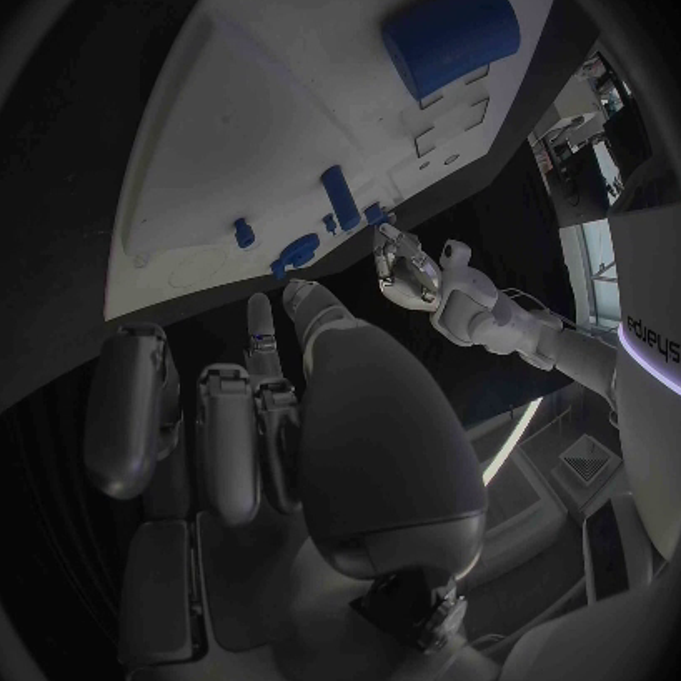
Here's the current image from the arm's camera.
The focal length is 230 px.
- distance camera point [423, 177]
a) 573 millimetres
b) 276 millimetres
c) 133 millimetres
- b
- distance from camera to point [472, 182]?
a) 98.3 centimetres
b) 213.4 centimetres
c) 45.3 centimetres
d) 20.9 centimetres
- c
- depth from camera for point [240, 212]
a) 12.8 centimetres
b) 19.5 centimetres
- a
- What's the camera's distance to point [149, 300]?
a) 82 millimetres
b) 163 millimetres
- b
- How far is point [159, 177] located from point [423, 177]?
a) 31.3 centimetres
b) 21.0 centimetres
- a
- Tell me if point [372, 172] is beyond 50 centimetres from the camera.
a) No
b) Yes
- a
